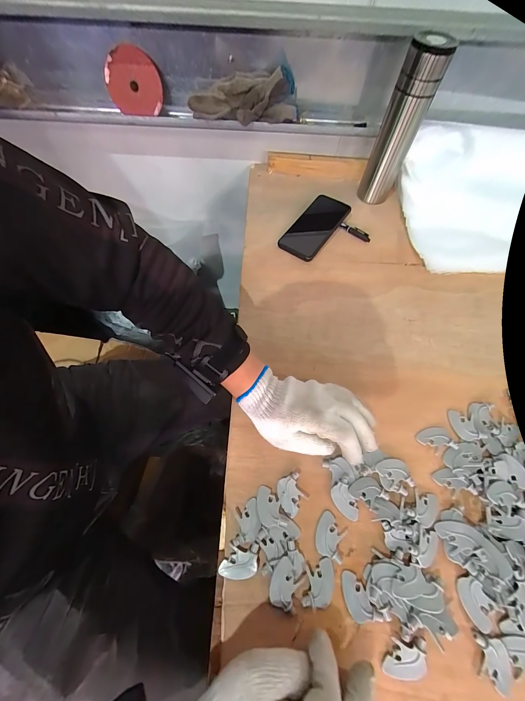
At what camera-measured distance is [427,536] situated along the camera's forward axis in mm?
310

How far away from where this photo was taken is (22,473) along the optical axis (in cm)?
21.8

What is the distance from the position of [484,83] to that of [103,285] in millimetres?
868

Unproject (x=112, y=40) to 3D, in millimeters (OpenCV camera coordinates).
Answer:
(-258, -533, 458)

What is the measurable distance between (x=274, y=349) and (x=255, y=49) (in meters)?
0.569

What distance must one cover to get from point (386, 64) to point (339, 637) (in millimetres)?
915

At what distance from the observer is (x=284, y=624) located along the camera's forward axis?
11.09 inches

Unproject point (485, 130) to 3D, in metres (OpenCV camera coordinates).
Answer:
(0.432, -0.424, 0.516)

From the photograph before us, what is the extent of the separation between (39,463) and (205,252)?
0.792m

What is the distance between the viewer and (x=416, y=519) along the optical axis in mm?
316

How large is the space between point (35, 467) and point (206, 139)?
0.664 m

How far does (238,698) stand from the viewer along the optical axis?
0.212m

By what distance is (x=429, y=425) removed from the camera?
1.232 ft

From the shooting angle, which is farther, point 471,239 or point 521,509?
point 471,239

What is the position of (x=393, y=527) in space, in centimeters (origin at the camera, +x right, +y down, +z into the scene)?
(15.3, 20.6, 31.1)

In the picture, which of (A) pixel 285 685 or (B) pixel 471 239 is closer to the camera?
(A) pixel 285 685

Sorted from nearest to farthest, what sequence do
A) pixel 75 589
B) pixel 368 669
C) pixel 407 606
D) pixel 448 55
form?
pixel 368 669 → pixel 407 606 → pixel 75 589 → pixel 448 55

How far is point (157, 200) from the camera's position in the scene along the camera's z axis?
72.1 cm

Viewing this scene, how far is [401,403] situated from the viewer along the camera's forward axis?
392 mm

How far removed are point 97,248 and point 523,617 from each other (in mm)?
555

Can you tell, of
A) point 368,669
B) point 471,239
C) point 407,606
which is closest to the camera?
point 368,669

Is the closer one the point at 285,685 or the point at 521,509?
the point at 285,685

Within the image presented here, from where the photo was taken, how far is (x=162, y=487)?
880 mm
